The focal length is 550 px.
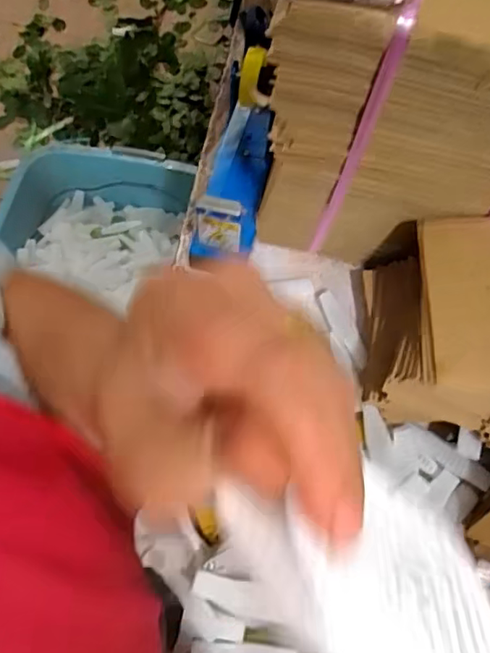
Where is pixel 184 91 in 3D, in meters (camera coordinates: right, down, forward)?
(-0.202, -0.787, 1.835)

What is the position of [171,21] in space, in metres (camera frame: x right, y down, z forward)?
(-0.276, -1.159, 2.083)

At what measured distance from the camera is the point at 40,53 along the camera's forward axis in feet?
6.065

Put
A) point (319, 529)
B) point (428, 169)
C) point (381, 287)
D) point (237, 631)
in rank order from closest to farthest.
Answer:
point (319, 529), point (428, 169), point (237, 631), point (381, 287)

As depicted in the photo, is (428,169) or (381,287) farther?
(381,287)

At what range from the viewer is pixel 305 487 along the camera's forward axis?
4.29 inches

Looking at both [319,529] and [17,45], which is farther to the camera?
[17,45]

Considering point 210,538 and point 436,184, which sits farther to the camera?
point 210,538

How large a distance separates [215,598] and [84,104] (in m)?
1.633

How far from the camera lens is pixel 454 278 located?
0.433 metres

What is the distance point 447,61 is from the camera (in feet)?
1.068

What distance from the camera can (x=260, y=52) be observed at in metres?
0.512

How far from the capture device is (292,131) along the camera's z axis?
1.365 ft

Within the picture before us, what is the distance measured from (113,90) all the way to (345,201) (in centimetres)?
148.6

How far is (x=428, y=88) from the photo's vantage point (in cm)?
34.9

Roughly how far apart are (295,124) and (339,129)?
3.3 cm

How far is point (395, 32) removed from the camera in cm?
32.5

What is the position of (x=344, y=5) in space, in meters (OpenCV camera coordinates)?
(0.057, -0.183, 0.313)

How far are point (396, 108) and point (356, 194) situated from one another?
0.102m

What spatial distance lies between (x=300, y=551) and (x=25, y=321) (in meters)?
0.197

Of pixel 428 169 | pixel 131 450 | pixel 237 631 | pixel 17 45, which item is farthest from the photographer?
pixel 17 45

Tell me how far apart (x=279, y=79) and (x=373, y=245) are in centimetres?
20.7

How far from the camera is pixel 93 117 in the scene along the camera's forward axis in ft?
5.627
